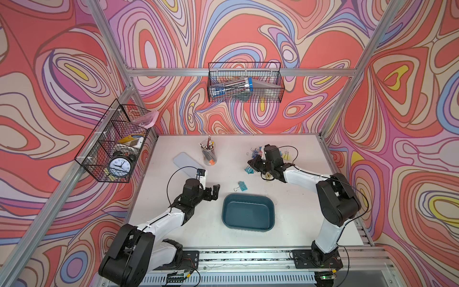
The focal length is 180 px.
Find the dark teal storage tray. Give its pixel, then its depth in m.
(240, 212), 0.890 m
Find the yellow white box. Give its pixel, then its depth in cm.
(136, 140), 76.0 cm
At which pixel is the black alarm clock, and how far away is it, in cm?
(120, 166), 68.5 cm
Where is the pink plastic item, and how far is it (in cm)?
(147, 121), 78.6 cm
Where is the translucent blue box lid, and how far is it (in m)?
(184, 162), 1.063 m
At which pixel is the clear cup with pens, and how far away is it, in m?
(209, 152), 0.982 m
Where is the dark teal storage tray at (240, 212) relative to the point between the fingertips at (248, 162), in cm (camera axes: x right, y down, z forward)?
-4.4, 25.0, -6.1
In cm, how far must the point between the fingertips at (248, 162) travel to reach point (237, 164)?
13.3
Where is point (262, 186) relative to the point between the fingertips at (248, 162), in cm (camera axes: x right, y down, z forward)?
8.2, 13.6, 2.9
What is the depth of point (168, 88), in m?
1.00
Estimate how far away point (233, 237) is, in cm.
81.5
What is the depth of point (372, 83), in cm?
83.4
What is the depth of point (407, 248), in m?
0.67
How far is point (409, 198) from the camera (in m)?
0.66
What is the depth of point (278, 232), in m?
0.83
